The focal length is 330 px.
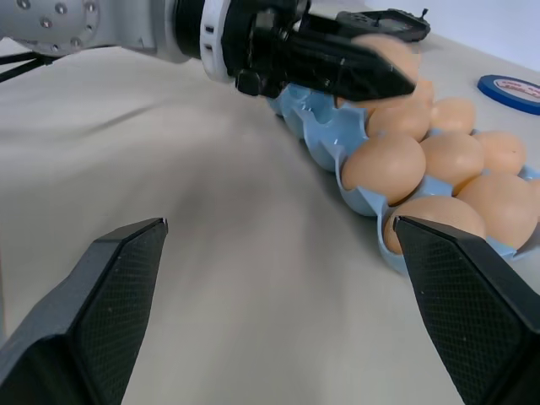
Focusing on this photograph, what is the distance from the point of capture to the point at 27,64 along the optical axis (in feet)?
0.86

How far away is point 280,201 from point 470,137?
0.425 ft

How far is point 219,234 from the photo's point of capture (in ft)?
0.62

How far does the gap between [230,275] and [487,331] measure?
0.12 meters

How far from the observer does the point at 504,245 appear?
0.18 meters

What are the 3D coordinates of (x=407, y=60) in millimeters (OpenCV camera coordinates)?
(84, -83, 196)

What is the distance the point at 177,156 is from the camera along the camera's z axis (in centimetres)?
24.1

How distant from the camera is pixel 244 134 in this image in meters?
0.28

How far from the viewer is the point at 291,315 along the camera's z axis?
15.6cm

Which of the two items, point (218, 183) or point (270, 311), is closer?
point (270, 311)

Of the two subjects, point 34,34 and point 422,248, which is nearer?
point 422,248

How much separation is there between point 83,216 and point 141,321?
13.1 cm

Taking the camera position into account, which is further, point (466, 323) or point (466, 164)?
point (466, 164)

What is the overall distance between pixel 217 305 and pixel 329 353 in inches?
2.14

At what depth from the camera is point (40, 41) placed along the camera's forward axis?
184 millimetres

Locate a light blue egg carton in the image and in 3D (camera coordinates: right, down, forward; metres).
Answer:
(332,151), at (0.043, -0.031, 0.212)

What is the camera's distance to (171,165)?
23.2 cm

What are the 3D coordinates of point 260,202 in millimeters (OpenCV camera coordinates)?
(-3, 1, 216)
